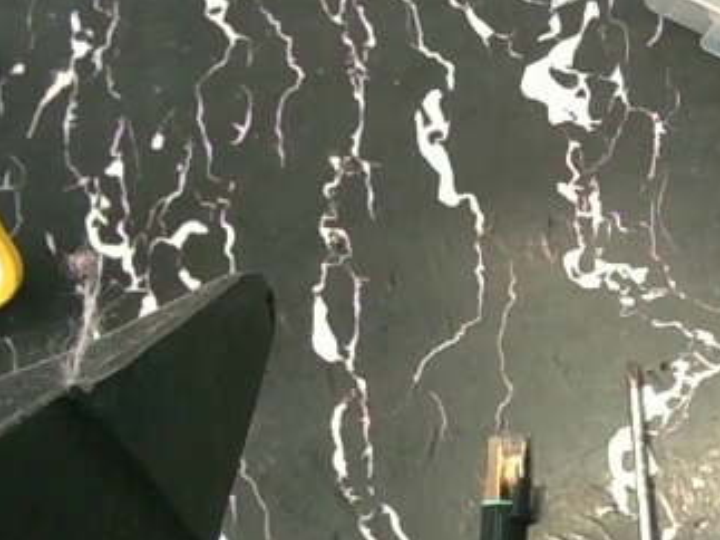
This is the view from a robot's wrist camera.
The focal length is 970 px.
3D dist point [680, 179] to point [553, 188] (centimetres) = 4.8
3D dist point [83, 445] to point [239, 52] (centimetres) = 35.5
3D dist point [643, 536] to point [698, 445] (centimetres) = 3.5
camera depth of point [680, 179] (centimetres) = 34.3
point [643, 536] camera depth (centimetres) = 30.9
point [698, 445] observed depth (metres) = 0.311
